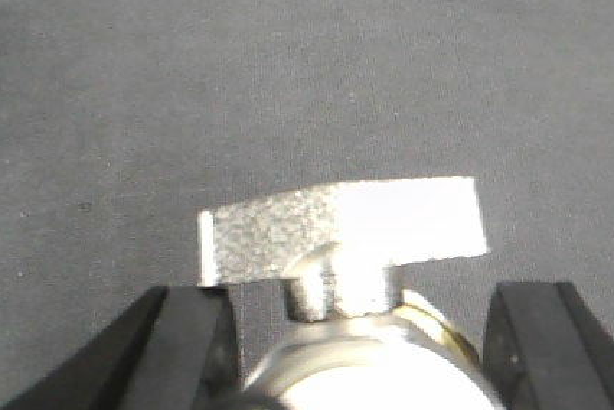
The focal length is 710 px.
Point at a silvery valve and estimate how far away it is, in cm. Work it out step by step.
Position in the image: (335, 238)
Endpoints: (200, 266), (484, 233)
Apparent size = sqrt((484 - 200)^2 + (266 - 233)^2) = 286 px
Real size: about 4.5 cm
Distance from the camera = focal length * real size / apparent size = 710 * 4.5 / 286 = 11.2 cm
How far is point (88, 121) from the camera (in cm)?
55.2
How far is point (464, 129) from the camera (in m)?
0.54
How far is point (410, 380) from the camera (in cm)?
9.0
